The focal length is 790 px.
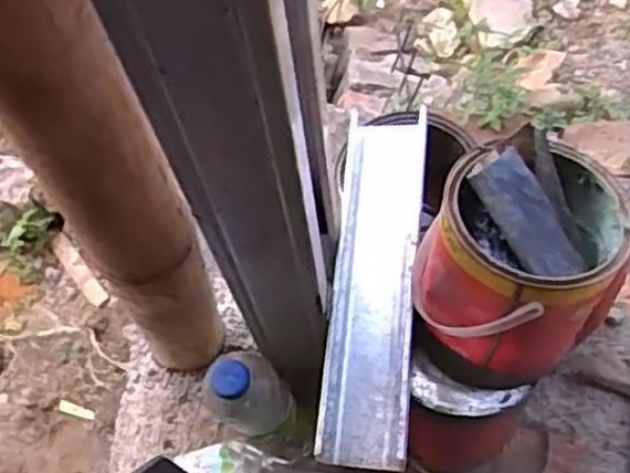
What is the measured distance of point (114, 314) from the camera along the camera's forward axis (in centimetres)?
131.8

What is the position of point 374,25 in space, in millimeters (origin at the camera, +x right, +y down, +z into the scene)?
(103, -359, 1382)

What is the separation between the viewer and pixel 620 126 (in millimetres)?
1033

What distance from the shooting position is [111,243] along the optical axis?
58.9cm

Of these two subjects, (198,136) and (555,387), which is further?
(555,387)

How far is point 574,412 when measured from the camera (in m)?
0.857

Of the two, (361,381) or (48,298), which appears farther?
(48,298)

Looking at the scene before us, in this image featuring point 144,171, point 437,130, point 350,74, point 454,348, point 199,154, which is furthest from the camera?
point 350,74

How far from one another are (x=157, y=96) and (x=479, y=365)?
0.393 meters

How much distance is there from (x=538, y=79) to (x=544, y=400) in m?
0.496

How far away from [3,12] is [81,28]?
4.3 centimetres

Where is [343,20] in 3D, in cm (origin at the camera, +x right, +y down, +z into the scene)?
(5.1, -38.0, 142.9)

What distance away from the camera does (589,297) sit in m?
0.583

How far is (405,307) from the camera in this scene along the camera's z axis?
72.5 cm

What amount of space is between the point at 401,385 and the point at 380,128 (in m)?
0.287

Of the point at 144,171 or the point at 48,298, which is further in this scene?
the point at 48,298

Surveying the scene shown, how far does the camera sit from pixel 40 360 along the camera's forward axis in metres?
1.326

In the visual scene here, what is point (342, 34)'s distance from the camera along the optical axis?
4.612ft

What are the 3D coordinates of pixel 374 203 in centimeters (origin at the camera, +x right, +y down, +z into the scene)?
(6.0, -3.2, 79.6)

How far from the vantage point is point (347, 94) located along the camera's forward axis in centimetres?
119.9

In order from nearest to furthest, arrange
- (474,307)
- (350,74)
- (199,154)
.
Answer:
1. (199,154)
2. (474,307)
3. (350,74)

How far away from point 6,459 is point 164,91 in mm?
1079

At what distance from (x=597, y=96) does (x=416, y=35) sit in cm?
31.9
